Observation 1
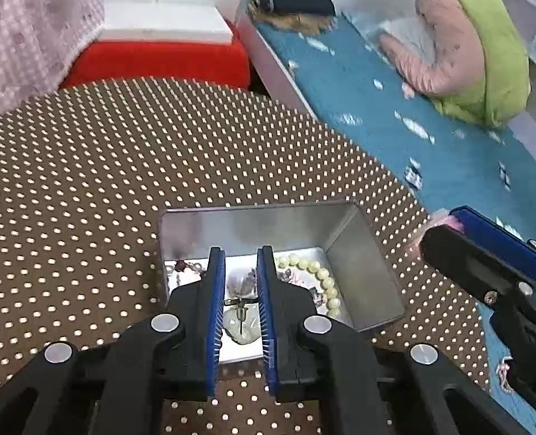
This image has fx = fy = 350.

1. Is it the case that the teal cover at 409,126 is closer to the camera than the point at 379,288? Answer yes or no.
No
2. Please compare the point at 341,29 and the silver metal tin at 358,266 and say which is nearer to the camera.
The silver metal tin at 358,266
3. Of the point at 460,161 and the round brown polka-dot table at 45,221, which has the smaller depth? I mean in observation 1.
The round brown polka-dot table at 45,221
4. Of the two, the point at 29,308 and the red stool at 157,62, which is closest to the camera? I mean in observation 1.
The point at 29,308
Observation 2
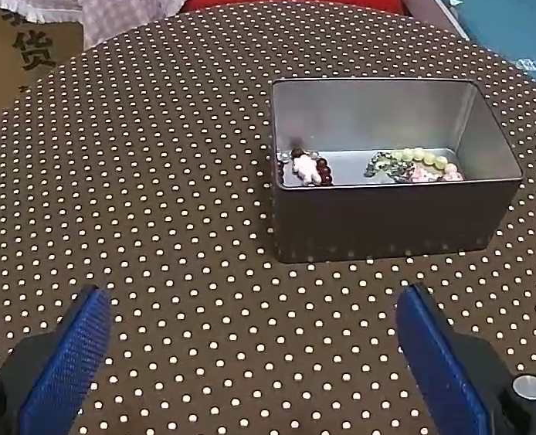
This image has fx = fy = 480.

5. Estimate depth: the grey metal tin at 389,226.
Approximately 10.6 inches
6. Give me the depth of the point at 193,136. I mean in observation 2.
Approximately 14.4 inches
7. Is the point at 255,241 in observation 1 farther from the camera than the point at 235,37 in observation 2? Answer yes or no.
No
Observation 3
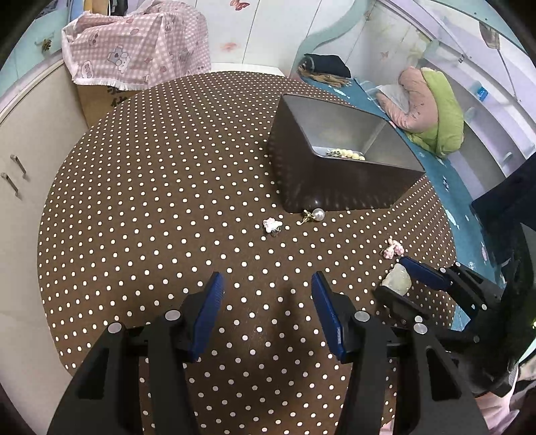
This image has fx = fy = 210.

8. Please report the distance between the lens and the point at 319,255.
Approximately 6.7 inches
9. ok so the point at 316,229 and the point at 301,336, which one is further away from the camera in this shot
The point at 316,229
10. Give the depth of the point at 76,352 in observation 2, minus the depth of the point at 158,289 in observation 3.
-1.4 inches
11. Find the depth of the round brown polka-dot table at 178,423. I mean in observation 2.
Approximately 9.1 inches
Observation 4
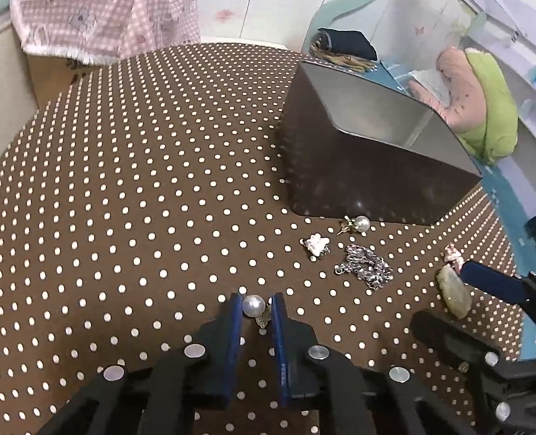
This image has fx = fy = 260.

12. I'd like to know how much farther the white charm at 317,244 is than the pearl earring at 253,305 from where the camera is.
Approximately 1.0 inches
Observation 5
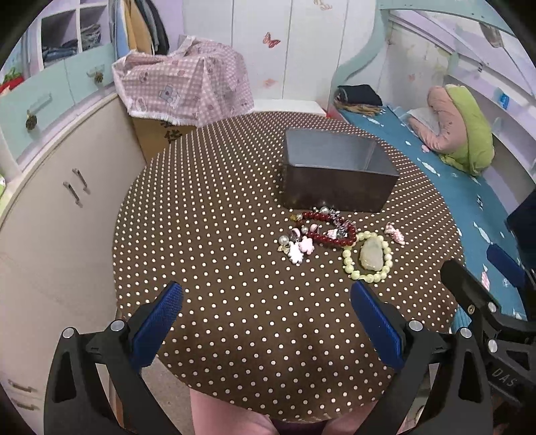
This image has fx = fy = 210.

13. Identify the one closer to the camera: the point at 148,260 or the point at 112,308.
The point at 148,260
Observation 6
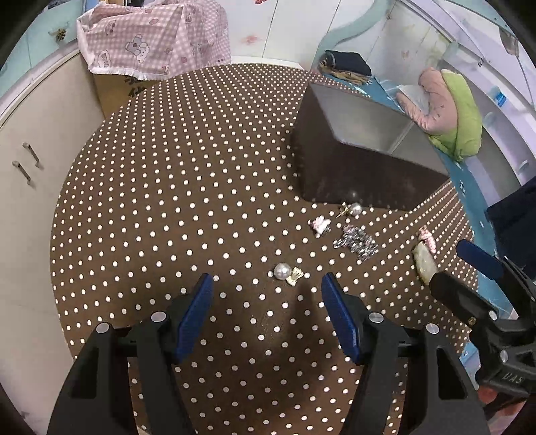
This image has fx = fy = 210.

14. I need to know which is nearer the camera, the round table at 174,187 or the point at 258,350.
The point at 258,350
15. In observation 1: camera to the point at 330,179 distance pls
Approximately 14.3 inches
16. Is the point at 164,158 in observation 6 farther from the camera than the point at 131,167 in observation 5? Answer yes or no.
No
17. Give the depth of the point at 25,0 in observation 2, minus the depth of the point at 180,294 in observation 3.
25.5 inches
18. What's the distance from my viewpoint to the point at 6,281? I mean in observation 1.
Approximately 7.8 inches
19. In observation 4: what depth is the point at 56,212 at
Approximately 5.1 inches
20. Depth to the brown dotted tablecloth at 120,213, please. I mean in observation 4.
Approximately 5.5 inches
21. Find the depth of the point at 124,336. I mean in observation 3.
Approximately 2.2 inches
